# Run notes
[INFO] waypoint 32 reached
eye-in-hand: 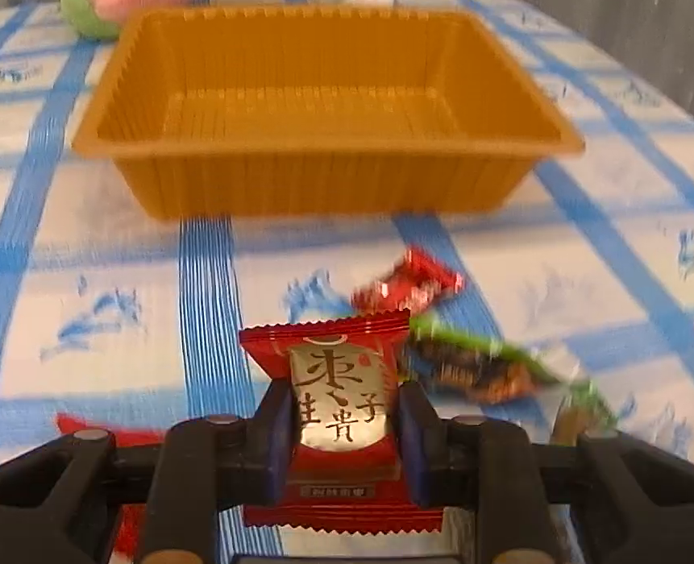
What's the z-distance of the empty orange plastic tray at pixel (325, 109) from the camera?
0.434 meters
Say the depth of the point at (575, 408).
0.228 meters
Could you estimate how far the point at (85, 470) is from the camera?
0.082 meters
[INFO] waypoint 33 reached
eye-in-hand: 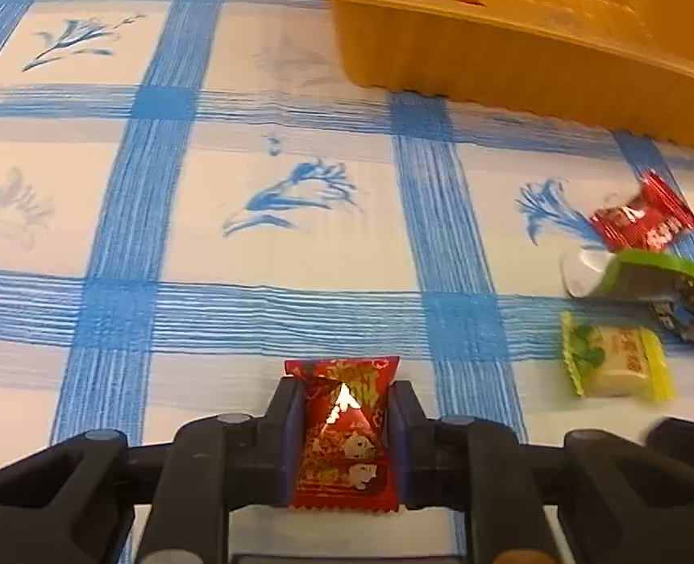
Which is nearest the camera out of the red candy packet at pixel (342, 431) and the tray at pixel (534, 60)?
the red candy packet
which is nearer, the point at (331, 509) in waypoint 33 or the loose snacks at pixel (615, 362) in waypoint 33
the point at (331, 509) in waypoint 33
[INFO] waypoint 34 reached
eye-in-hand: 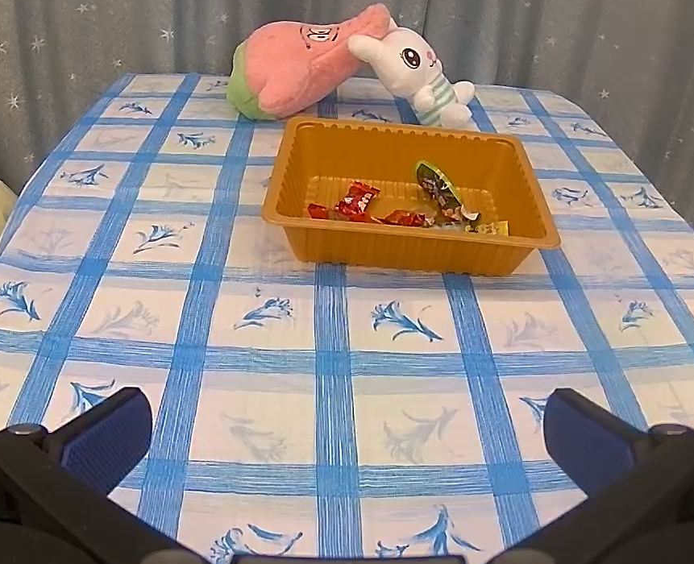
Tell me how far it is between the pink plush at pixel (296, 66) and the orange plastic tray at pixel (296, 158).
0.192 meters
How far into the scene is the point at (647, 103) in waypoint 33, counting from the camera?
0.262 meters
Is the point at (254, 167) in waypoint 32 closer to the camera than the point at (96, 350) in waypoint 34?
yep
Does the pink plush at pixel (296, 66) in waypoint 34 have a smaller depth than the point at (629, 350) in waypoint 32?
nope
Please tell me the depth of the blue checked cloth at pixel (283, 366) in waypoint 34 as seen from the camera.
0.472 meters
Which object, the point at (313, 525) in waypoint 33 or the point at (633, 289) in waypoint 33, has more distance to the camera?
the point at (633, 289) in waypoint 33
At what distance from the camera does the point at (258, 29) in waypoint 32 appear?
0.423 meters
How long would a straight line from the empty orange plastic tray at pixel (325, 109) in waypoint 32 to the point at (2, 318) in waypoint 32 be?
0.274 meters
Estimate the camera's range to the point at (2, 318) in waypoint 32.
0.264 meters
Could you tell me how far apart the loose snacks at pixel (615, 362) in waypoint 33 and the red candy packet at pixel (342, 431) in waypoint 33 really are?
0.101 meters
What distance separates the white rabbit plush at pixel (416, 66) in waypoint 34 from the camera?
0.756 meters
